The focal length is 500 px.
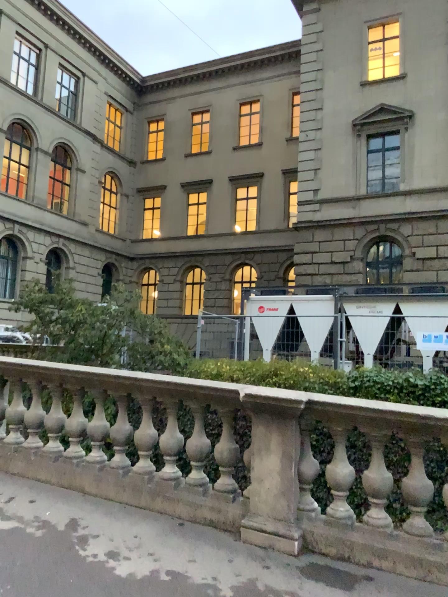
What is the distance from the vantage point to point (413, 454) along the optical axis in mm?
3262

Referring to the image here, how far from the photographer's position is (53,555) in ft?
10.2

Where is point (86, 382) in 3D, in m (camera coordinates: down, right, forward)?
(0.81, -1.23, 4.47)

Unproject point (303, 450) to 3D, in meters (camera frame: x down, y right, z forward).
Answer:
(1.14, 0.58, 3.59)

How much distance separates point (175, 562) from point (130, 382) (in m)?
1.51

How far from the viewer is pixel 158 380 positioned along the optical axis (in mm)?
4121

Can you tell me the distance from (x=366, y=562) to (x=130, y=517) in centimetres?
171

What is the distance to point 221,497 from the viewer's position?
381 centimetres

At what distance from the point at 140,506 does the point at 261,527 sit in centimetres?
104

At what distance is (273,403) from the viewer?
357cm

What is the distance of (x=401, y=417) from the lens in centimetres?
325

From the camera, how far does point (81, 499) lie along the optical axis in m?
4.06

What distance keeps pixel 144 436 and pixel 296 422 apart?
135 centimetres

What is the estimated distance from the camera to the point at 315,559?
3295 millimetres

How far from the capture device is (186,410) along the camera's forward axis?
4.09 m

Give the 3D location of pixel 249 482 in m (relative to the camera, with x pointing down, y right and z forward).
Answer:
(1.39, 0.19, 3.62)
